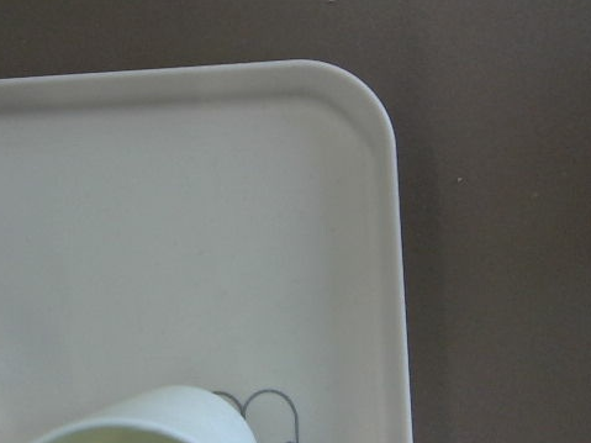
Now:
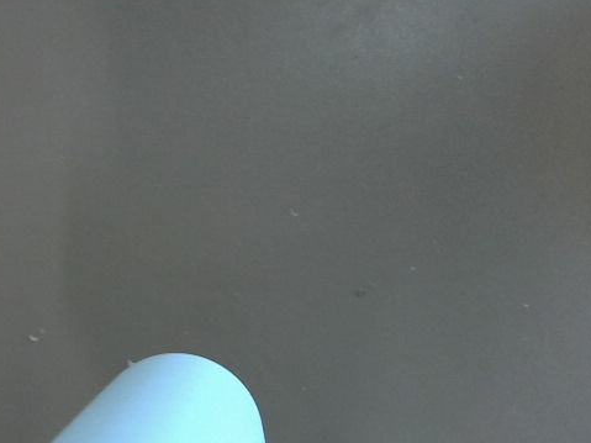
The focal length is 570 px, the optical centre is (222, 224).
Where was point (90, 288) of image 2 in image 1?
out of view
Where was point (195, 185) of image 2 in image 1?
out of view
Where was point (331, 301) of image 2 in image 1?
out of view
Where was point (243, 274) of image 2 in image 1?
out of view
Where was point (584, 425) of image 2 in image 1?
out of view
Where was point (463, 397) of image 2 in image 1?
out of view
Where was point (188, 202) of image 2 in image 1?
out of view
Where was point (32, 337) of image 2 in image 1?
out of view
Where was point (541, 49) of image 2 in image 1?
out of view
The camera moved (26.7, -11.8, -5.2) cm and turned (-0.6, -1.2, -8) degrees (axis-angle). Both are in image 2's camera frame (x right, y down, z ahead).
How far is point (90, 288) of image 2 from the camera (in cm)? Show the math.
Match in image 1: out of view, so can't triangulate
Depth ≈ 25.8 cm
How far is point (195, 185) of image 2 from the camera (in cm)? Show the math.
Match in image 1: out of view, so can't triangulate
Depth ≈ 25.6 cm
